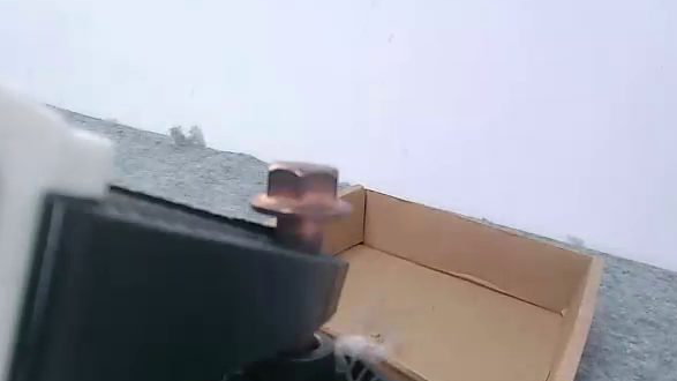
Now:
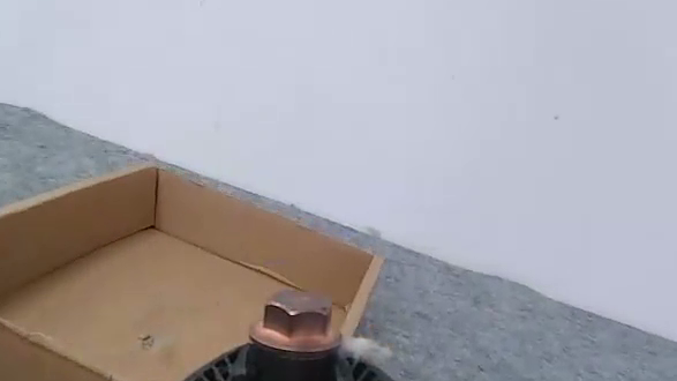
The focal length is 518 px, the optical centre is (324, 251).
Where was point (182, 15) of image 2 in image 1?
[374, 53]
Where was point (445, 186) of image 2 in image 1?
[658, 186]
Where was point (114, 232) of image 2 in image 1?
[333, 248]
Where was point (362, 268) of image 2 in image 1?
[579, 270]
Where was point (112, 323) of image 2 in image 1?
[346, 323]
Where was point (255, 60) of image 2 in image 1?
[443, 83]
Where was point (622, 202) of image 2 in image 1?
out of view
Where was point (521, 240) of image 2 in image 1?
out of view
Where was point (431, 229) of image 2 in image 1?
[644, 233]
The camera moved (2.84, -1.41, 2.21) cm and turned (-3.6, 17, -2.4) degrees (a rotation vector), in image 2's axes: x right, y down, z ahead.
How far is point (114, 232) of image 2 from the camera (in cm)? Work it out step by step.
Same point in image 1: (333, 248)
Lens distortion: small
Corrected for the turn = (333, 248) rotated by (3.6, -17, 2.4) degrees = (176, 211)
Disparity in x = 176 - 114 = 62 px
Pixels from centre = 176 - 324 = -148 px
Depth = (focal length * move right - pixels from centre * move ahead) / disparity = (518 * 2.84 - (-148) * 2.21) / 62 = (1471.12 - (-327.08)) / 62 = 1798.2 / 62 = 29.0 cm
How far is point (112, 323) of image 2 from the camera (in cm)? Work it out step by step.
Same point in image 1: (346, 323)
Lens distortion: small
Corrected for the turn = (346, 323) rotated by (3.6, -17, 2.4) degrees = (187, 289)
Disparity in x = 187 - 112 = 75 px
Pixels from centre = 187 - 324 = -137 px
Depth = (focal length * move right - pixels from centre * move ahead) / disparity = (518 * 2.84 - (-137) * 2.21) / 75 = (1471.12 - (-302.77)) / 75 = 1773.89 / 75 = 23.7 cm
